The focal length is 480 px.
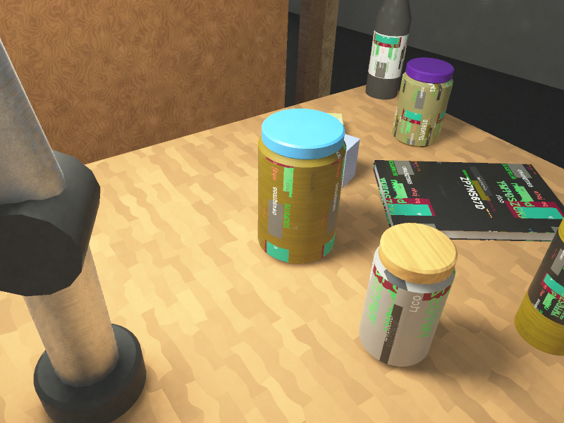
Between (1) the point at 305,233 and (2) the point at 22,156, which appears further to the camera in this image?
(1) the point at 305,233

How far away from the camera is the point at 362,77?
275.8cm

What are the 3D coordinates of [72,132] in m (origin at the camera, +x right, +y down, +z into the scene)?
(-0.428, -0.162, 0.981)

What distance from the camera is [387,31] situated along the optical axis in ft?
2.678

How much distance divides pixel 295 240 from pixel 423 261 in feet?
0.549

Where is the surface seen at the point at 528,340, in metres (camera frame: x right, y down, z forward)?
(0.234, 0.122, 0.457)

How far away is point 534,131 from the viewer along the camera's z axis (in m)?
2.290

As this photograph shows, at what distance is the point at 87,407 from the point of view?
0.358 metres

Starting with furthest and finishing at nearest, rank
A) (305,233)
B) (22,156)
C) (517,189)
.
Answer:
(517,189) → (305,233) → (22,156)

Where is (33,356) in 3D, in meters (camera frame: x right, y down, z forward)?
(-0.221, 0.129, 0.428)

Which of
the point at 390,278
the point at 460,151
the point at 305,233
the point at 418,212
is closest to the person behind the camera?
the point at 390,278

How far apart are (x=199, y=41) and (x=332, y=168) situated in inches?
27.71

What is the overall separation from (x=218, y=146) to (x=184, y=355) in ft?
1.230

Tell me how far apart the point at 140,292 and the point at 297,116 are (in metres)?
0.241

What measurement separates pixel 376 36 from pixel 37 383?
0.730 meters

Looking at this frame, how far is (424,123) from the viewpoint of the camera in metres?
0.719

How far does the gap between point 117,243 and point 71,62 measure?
20.69 inches

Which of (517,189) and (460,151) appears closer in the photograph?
(517,189)

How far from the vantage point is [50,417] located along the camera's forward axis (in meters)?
0.378

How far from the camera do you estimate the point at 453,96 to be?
2.587 meters

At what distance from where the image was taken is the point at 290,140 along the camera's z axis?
0.449 m

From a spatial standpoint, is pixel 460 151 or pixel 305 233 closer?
pixel 305 233

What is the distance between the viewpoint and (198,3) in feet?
3.276
